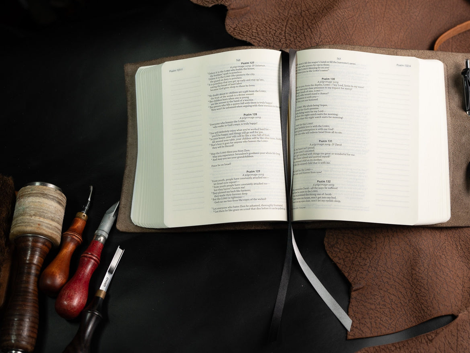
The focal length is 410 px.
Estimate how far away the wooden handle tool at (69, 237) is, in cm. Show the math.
Opposite edges: (92, 188), (39, 288)
Real size across the line of sight: about 16.9 cm
Size in pixels = sqrt((92 - 39)^2 + (288 - 188)^2) = 113 px
Distance = focal length * real size / size in pixels = 410 * 16.9 / 113 = 61.3 cm
